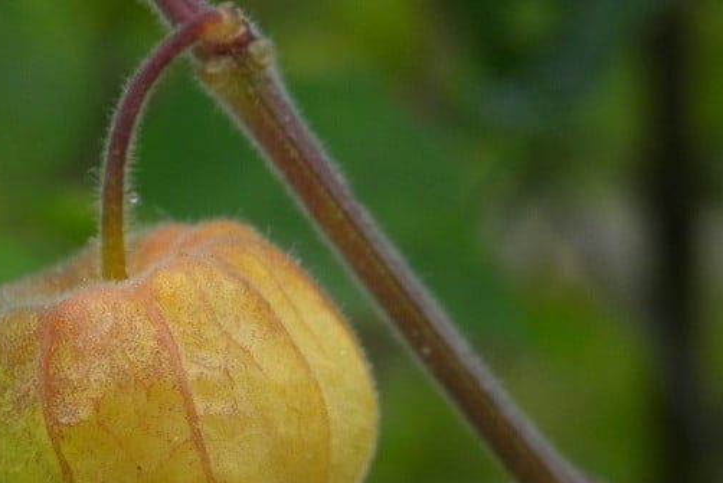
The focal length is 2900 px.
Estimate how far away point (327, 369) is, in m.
0.190
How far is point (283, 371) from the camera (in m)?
0.188
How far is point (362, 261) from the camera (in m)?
0.188
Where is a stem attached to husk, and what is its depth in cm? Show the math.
Pixel: (127, 136)
Edges: (101, 274), (202, 12)
Size in pixels = √((202 − 101)² + (274 − 12)²) = 281 px
Actual size ≈ 1.8 cm
Distance = focal length × actual size / size in pixels = 2900 × 1.8 / 281 = 18.6 cm
